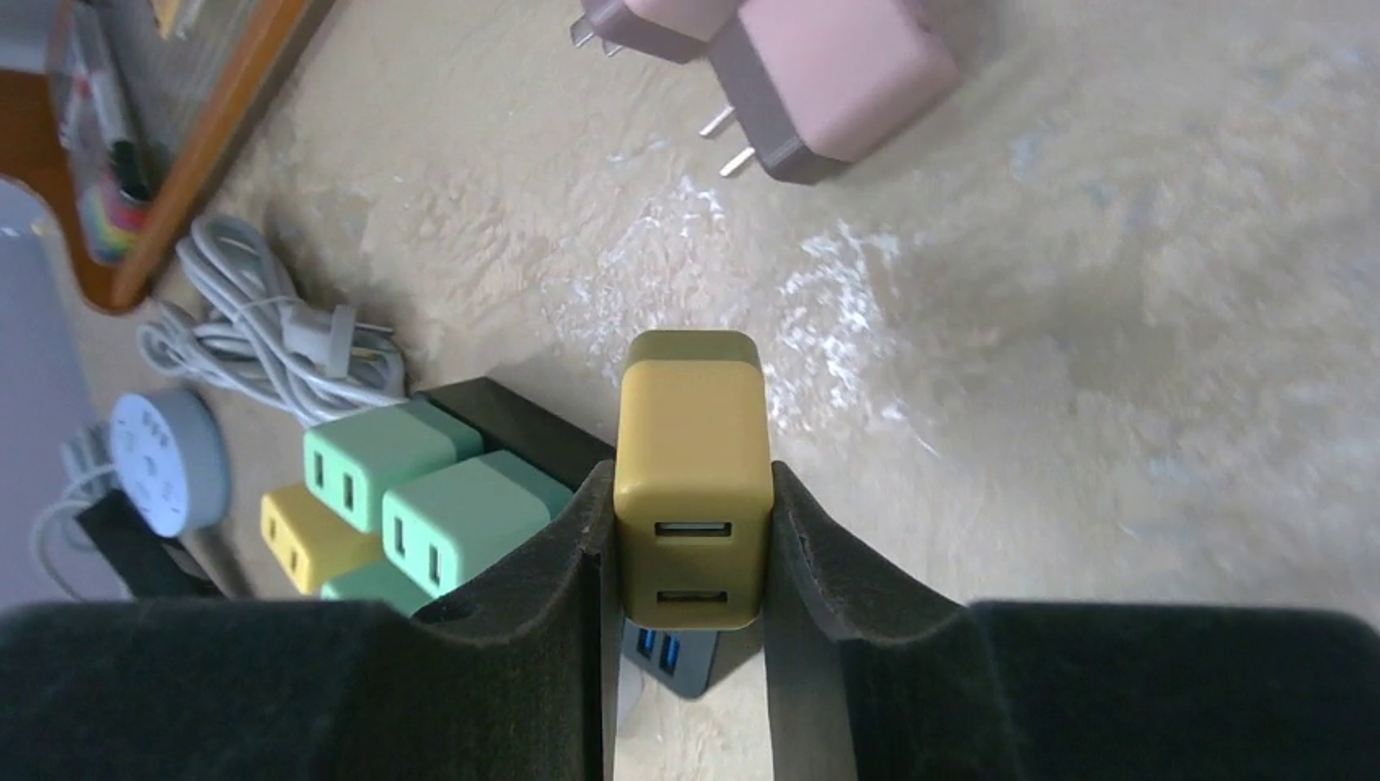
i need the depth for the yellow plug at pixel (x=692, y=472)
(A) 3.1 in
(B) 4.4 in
(B) 4.4 in
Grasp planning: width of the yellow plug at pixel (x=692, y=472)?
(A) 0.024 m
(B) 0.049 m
(A) 0.024 m
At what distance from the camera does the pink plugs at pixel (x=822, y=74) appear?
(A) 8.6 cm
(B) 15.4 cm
(B) 15.4 cm
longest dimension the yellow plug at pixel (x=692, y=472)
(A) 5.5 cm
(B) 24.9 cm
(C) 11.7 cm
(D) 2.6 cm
(A) 5.5 cm
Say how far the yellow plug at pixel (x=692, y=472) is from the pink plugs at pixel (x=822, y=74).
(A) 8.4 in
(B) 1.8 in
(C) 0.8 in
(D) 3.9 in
(D) 3.9 in
